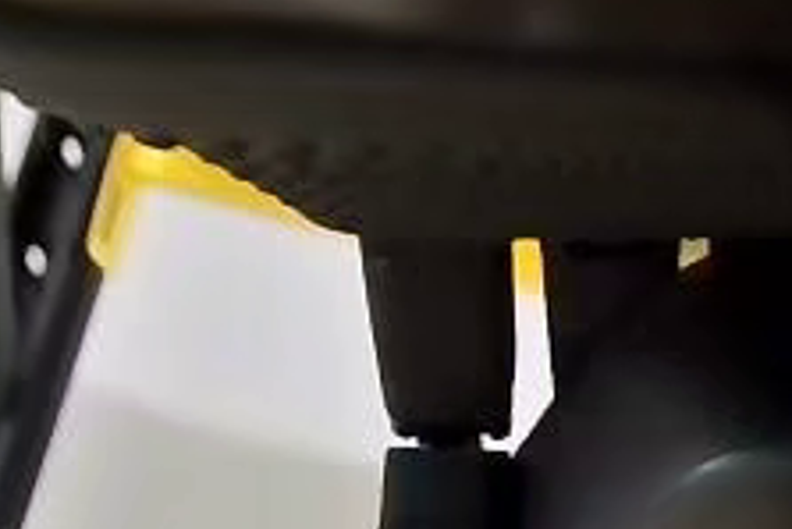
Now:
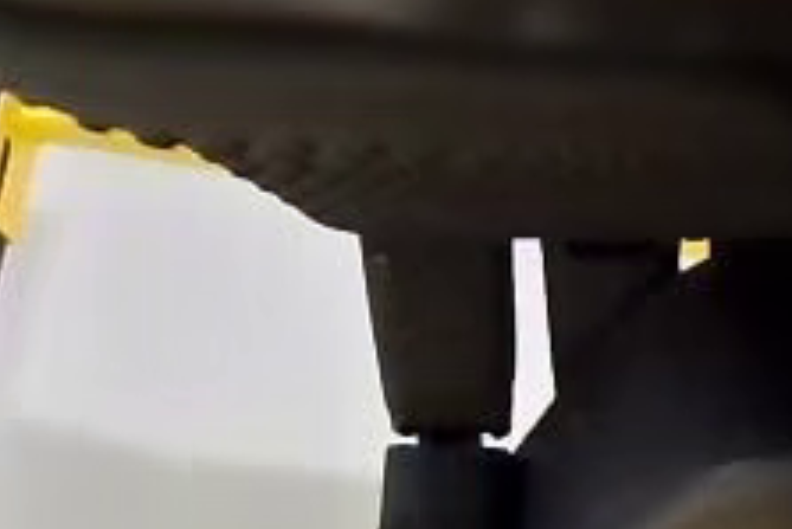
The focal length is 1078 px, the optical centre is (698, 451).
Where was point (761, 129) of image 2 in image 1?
on the gripper
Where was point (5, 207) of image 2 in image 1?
[110, 246]
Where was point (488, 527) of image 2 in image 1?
on the gripper
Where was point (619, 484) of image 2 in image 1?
on the gripper
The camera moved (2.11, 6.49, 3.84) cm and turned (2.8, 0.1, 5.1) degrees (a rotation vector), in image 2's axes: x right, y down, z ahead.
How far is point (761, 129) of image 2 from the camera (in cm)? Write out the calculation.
Same point in image 1: it moves with the camera, so can't triangulate
Depth ≈ 6.3 cm
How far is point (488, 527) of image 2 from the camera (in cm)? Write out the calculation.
Same point in image 1: it moves with the camera, so can't triangulate
Depth ≈ 11.4 cm
